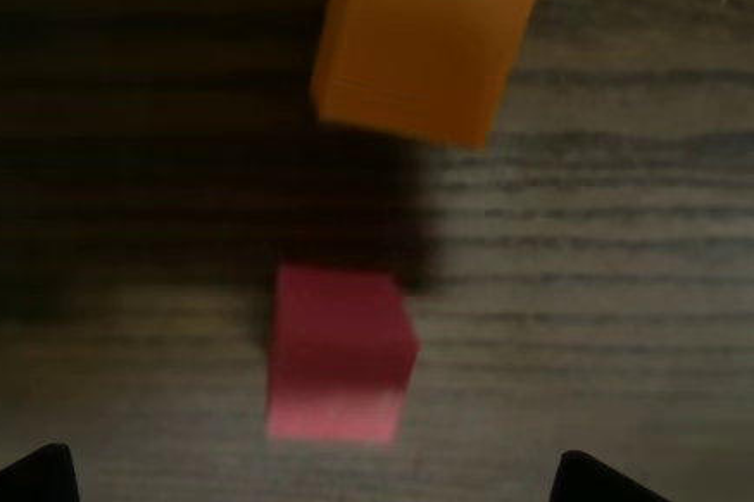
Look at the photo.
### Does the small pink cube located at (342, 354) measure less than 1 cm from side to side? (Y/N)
N.

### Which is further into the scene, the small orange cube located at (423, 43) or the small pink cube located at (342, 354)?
The small pink cube.

